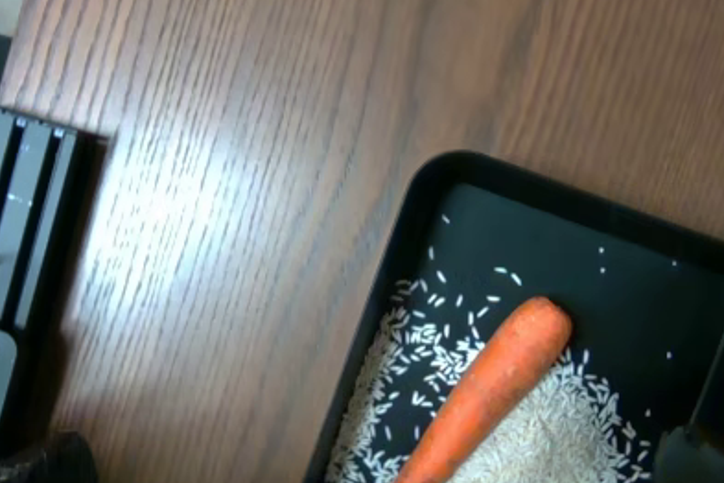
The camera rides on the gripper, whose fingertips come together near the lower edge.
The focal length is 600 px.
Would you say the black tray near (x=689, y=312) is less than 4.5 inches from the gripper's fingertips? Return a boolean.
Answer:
False
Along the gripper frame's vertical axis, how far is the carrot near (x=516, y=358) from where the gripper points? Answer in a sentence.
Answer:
The up/down move of the end effector in its own frame that lines it up with the carrot near (x=516, y=358) is 3.7 inches down.
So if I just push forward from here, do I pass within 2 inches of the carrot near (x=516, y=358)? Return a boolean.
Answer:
False
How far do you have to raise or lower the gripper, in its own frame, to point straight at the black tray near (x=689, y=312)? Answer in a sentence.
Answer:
The up/down move of the end effector in its own frame that lines it up with the black tray near (x=689, y=312) is 3.4 inches down.
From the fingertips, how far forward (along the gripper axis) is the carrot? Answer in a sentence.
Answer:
The approach depth from the fingertips to the carrot is about 6.2 inches.
